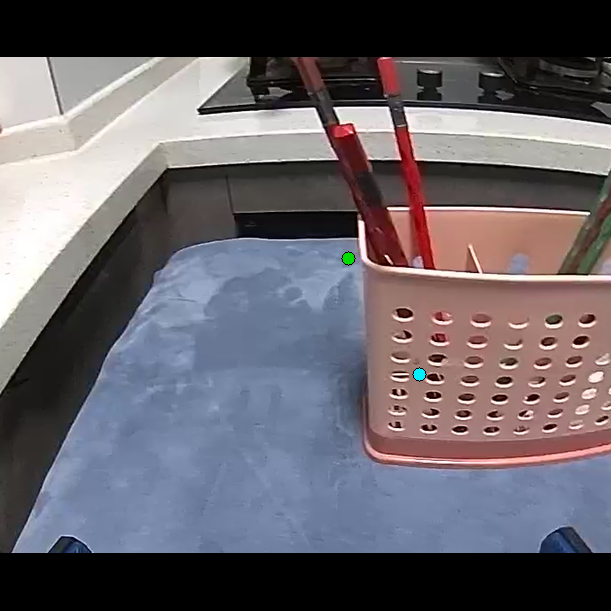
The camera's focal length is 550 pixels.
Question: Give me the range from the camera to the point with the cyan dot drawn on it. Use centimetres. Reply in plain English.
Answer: Estimated at 28.5 centimetres.

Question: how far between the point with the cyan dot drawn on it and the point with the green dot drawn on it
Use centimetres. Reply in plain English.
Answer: That's roughly 24.6 centimetres.

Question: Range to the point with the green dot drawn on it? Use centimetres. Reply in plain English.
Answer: It's 51.6 centimetres away.

